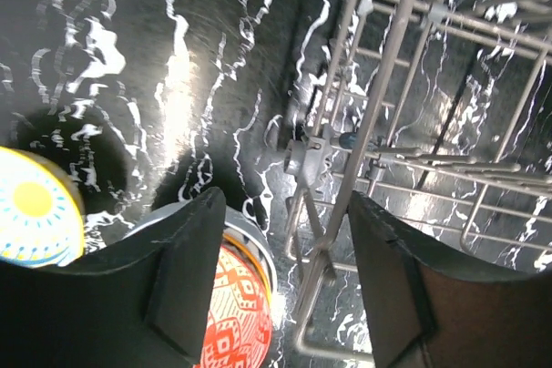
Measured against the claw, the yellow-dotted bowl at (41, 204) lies left.
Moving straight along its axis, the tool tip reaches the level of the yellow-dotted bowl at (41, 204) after 67 mm.
